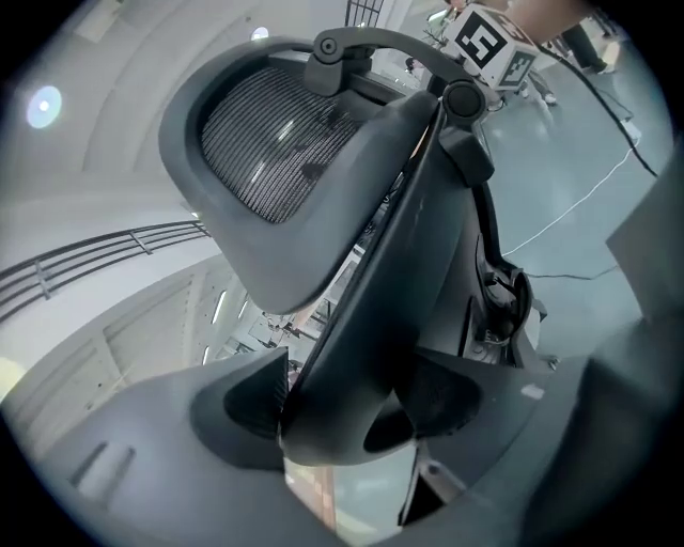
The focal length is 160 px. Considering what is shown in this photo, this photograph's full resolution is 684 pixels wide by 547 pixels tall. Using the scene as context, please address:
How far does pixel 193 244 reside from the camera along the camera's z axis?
1.935 m

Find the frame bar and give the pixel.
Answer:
(369,287)

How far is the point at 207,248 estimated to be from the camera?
212.0 cm

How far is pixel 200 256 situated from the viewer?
6.122 feet
